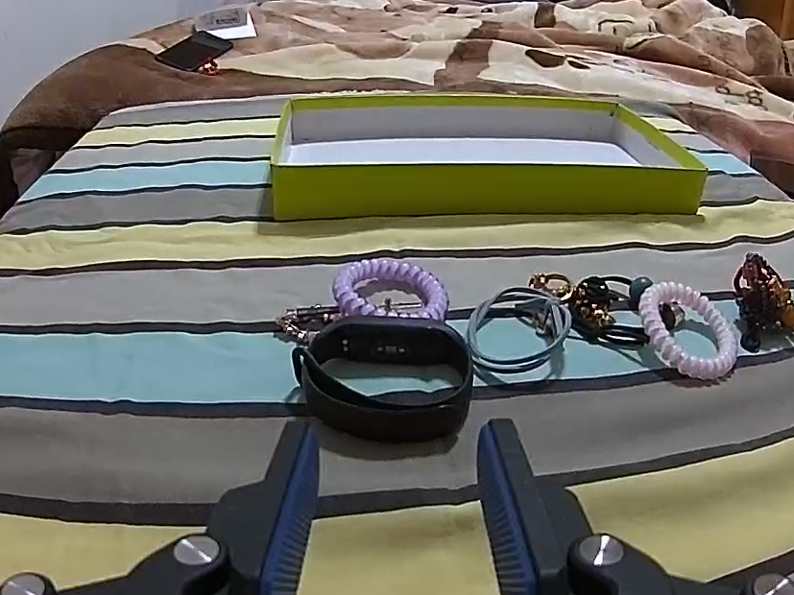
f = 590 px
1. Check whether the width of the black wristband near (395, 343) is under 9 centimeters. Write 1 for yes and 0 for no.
1
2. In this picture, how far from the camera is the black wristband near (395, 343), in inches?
Estimated at 9.0 inches.
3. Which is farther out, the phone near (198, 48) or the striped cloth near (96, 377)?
The phone, by depth.
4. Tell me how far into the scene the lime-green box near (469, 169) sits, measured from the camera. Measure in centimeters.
Close to 33.0 centimeters.
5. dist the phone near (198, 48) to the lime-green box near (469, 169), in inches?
I'd say 32.5 inches.
